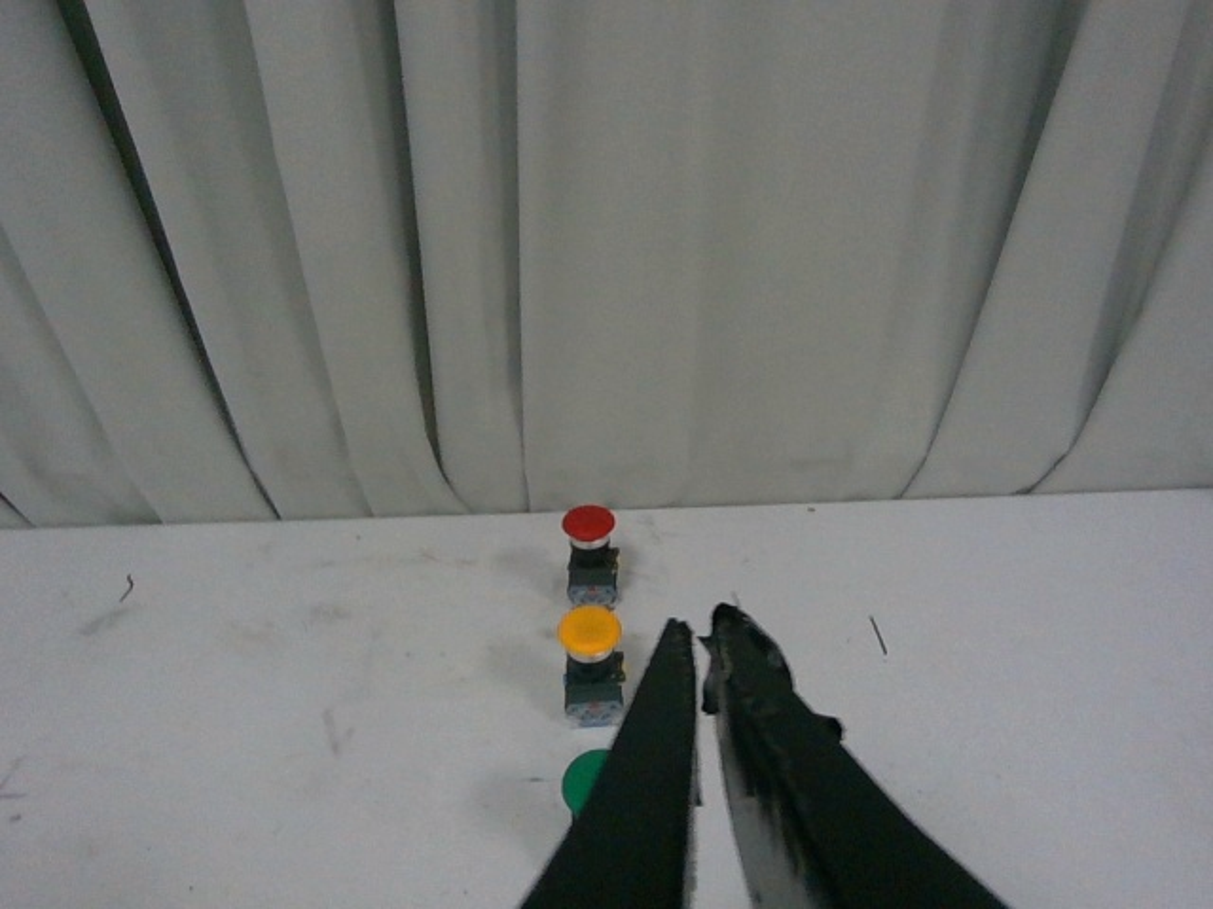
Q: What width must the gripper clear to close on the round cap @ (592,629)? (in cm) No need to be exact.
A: 4cm.
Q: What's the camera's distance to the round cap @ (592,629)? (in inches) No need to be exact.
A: 18in.
